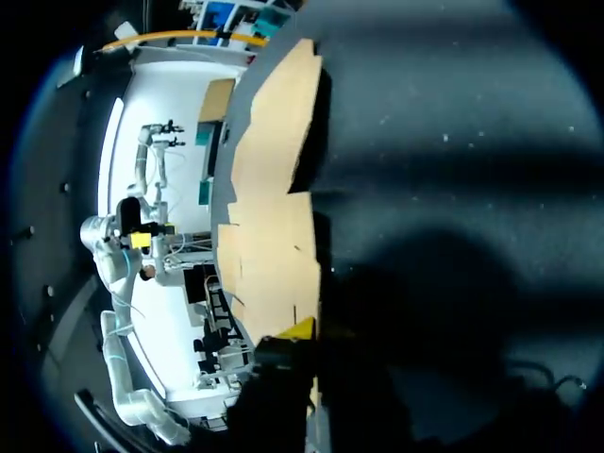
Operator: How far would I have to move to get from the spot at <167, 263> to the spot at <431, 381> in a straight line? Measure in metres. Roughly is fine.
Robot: 2.0 meters
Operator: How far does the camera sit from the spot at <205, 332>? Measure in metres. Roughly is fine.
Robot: 2.9 meters
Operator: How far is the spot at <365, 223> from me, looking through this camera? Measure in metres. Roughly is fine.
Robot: 0.1 meters
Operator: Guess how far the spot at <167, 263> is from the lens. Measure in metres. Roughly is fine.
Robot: 1.5 meters
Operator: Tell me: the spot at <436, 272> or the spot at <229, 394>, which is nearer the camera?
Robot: The spot at <436, 272>
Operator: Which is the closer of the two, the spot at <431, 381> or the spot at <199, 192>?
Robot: The spot at <431, 381>
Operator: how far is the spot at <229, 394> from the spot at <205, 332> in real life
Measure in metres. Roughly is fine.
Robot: 1.6 meters
